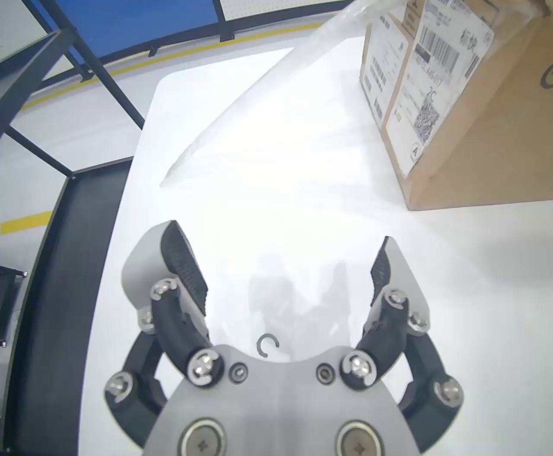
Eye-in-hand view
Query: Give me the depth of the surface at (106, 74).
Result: Roughly 42.6 centimeters.
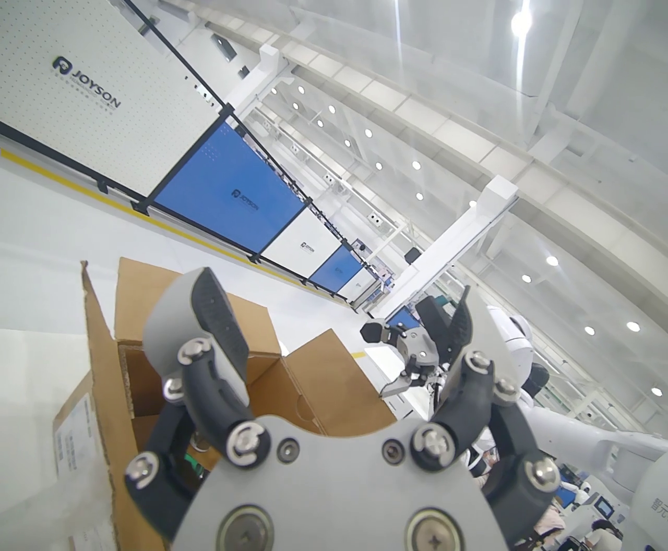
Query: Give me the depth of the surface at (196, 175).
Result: Roughly 213.6 centimeters.
